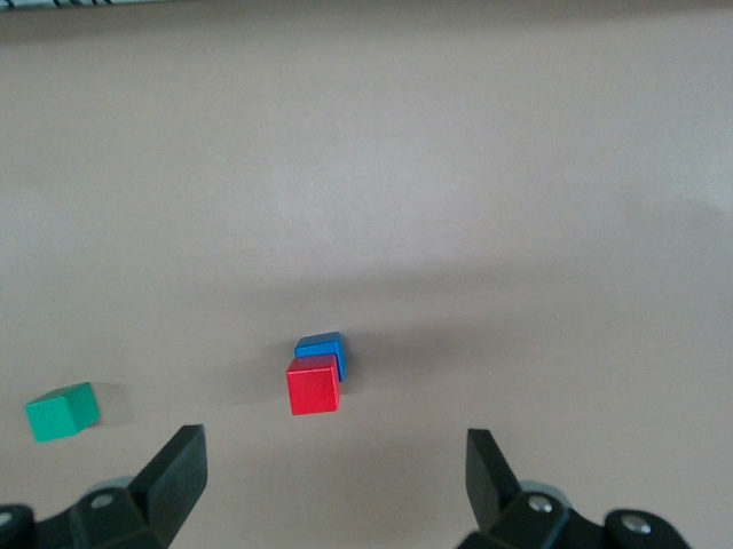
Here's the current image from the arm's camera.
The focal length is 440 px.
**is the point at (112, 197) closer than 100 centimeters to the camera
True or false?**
True.

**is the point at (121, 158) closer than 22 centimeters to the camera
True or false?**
False.

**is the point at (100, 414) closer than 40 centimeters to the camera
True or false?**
False.

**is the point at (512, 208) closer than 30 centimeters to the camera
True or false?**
False.

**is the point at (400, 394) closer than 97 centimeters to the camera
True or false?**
True.

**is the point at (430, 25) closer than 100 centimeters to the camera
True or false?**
True.

